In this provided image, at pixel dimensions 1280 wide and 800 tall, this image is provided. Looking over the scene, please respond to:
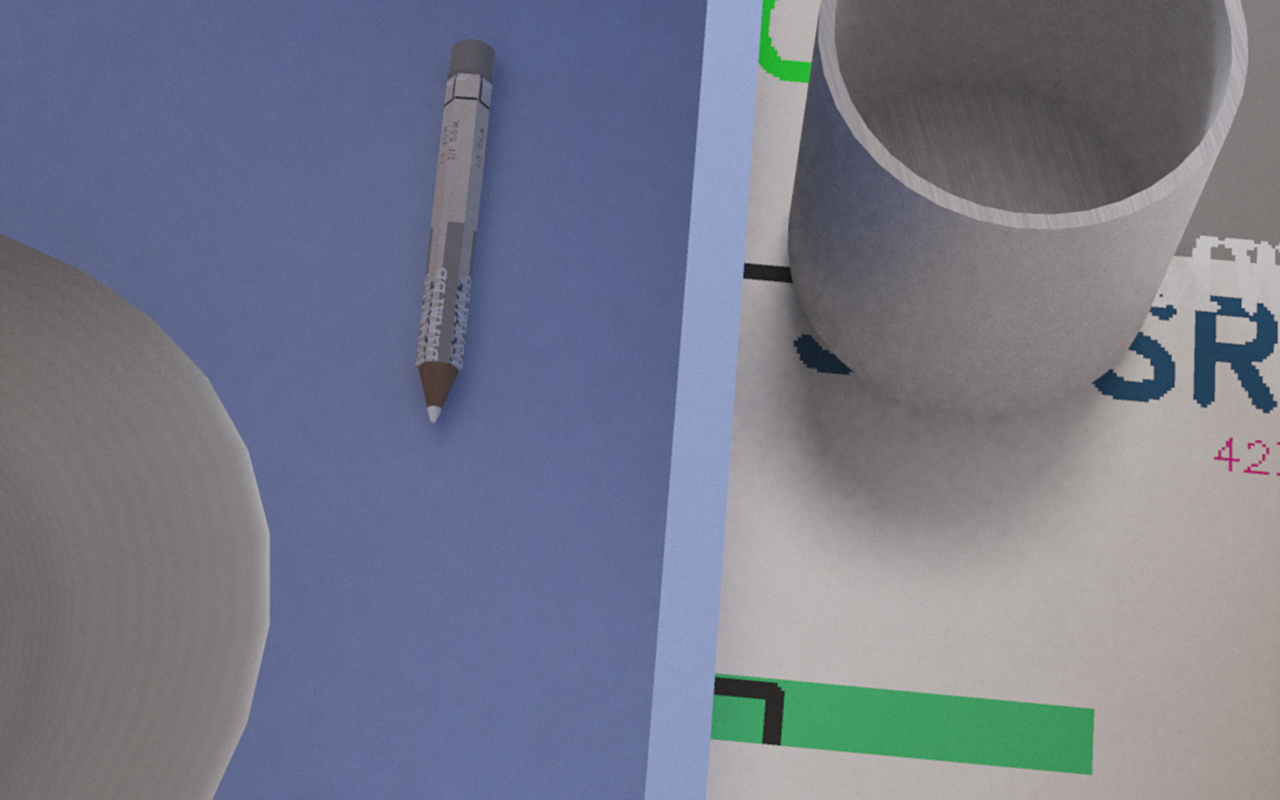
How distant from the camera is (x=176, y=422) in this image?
488mm

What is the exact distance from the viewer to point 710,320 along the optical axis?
429 millimetres

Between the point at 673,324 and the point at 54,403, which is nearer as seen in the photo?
the point at 54,403

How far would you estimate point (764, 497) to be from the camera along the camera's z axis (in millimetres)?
599

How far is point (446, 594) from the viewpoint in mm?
587

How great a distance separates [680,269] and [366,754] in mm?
124

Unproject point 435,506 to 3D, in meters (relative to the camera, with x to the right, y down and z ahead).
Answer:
(-0.042, 0.022, 0.594)

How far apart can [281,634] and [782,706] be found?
0.102m

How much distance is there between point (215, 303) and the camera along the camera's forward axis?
0.611m

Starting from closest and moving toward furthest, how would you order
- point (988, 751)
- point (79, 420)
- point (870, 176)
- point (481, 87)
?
point (79, 420) < point (870, 176) < point (988, 751) < point (481, 87)

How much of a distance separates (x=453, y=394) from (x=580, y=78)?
0.080 meters

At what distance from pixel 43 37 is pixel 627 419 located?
0.157m

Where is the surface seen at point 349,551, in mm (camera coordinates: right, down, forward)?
(-60, 31, 590)

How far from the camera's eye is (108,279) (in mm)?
613

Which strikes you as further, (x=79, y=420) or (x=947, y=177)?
(x=947, y=177)

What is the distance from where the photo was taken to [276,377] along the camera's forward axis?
0.605 m

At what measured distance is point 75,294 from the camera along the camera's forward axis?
20.23 inches
